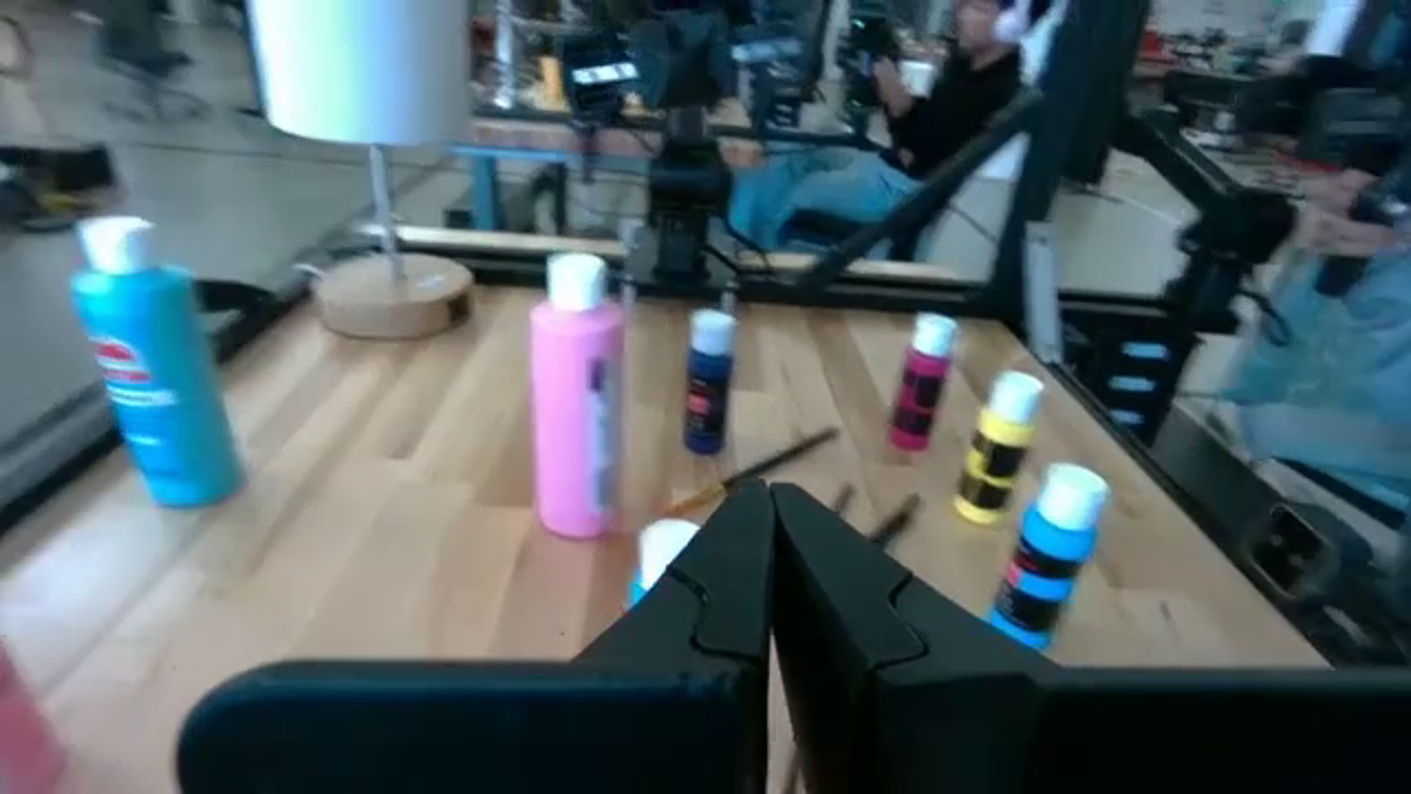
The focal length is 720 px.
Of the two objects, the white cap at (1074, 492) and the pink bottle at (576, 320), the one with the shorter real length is the white cap.
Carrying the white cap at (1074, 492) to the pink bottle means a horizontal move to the left in the frame.
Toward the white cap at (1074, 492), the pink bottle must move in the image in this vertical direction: down.
